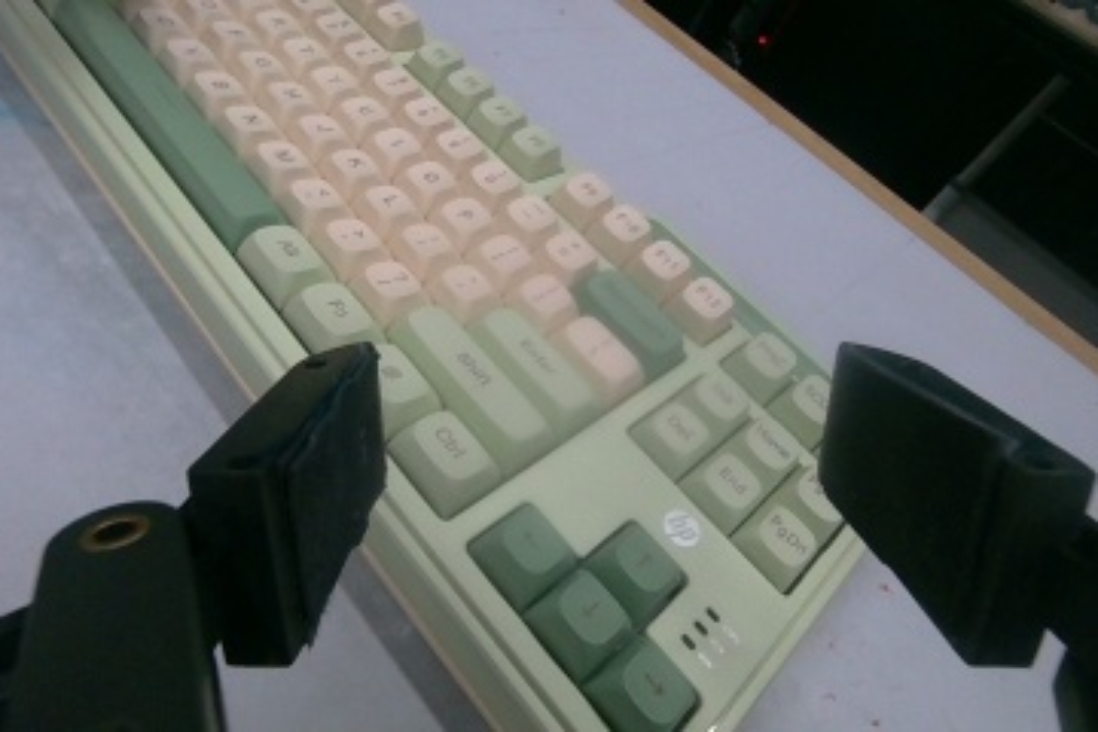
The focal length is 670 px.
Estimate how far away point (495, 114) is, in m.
0.241
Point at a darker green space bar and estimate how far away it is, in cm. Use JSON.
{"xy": [190, 147], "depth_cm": 18.8}
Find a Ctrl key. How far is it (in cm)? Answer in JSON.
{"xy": [437, 449], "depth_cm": 15.2}
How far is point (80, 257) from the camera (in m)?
0.184
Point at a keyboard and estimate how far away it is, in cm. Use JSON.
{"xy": [611, 547], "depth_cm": 15.3}
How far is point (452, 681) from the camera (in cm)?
14.8
